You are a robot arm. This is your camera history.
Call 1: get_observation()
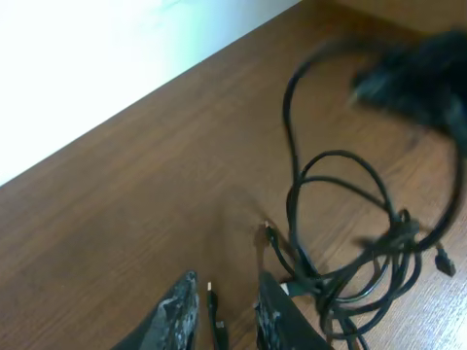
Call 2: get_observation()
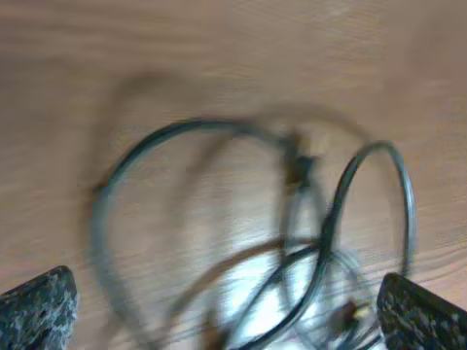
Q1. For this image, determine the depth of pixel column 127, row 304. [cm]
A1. 15.5

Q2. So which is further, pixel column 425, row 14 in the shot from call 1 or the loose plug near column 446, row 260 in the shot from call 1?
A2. pixel column 425, row 14 in the shot from call 1

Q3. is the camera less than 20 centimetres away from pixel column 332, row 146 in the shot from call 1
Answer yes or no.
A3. No

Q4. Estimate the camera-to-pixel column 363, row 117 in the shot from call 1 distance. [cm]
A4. 54.0

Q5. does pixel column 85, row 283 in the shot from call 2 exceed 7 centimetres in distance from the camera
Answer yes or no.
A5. Yes

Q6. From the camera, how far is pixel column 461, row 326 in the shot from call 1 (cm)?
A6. 34.7

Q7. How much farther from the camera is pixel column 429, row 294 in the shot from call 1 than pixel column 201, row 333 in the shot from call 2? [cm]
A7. 19.2

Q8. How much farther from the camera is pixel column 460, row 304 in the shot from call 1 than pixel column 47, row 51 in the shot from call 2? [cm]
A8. 22.3

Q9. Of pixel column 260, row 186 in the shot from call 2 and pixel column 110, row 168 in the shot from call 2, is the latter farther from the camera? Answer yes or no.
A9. No

